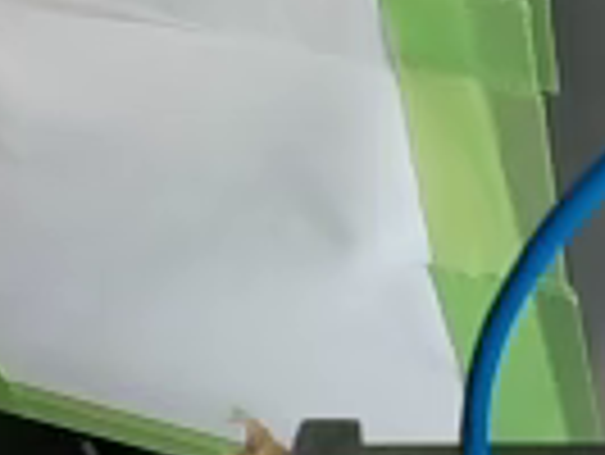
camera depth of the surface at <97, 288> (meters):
0.50
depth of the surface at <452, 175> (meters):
0.34
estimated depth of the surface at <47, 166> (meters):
0.47
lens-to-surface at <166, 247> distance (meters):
0.45
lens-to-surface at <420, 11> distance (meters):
0.31
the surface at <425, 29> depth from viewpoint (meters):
0.32
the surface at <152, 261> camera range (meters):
0.46
